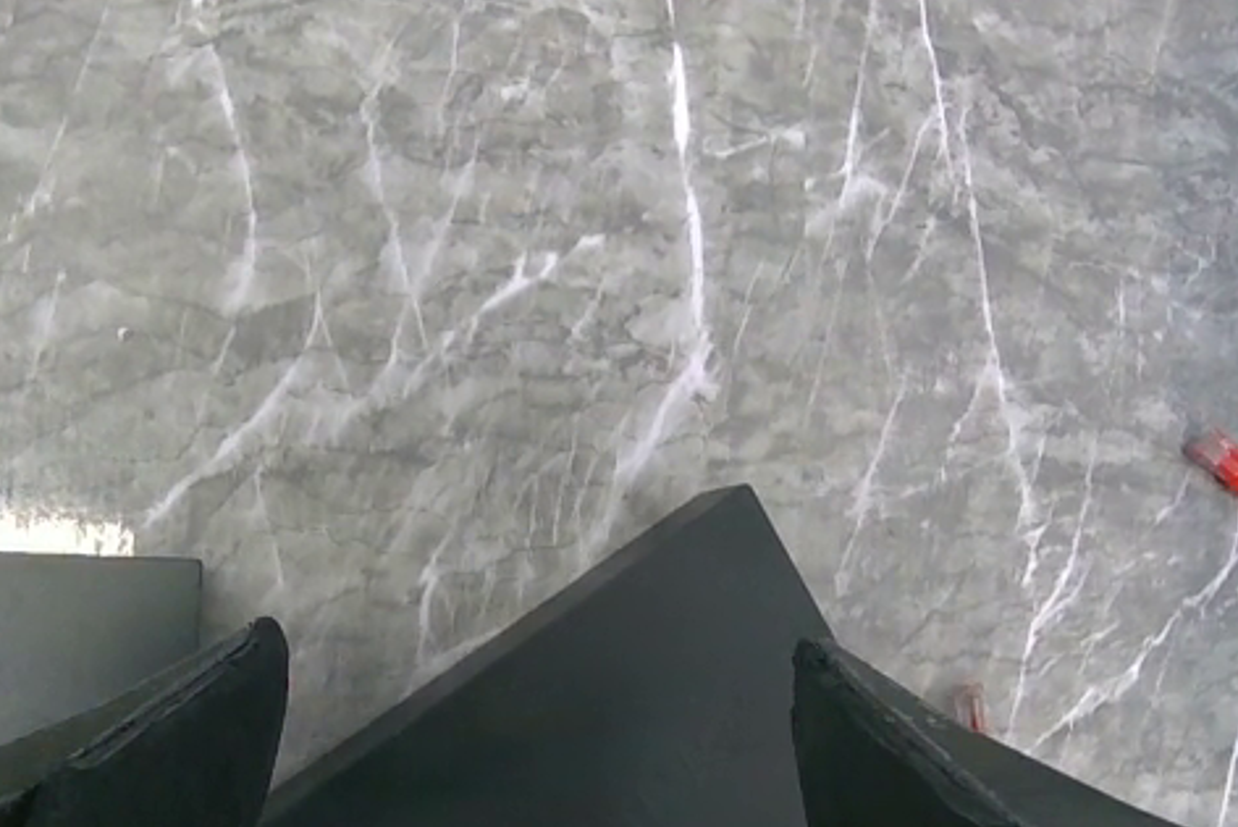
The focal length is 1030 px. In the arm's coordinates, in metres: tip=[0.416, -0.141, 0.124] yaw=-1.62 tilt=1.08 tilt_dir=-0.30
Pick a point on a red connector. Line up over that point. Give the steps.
Red connector: at (1236, 463)
Spot straight below the gripper: (367, 664)
Gap right in the picture ≈ 0.303 m
Gap up in the picture ≈ 0.075 m
Picture right, in the arm's axes = (cos(yaw), sin(yaw)) = (cos(-1.62), sin(-1.62)) = (-0.049, -0.999)
Picture up, in the arm's axes = (-sin(yaw), cos(yaw)) = (0.999, -0.049)
Move = gap right × picture right + gap up × picture up = 0.303 × (-0.049, -0.999) + 0.075 × (0.999, -0.049) = (0.060, -0.306) m
Target = tip + move = (0.416, -0.141) + (0.060, -0.306) = (0.476, -0.447) m
Distance to move = √(0.060² + (-0.306)²) = 0.312 m
Lined up to begin with (within 0.02 m)? 0.312 ≥ 0.02, so no
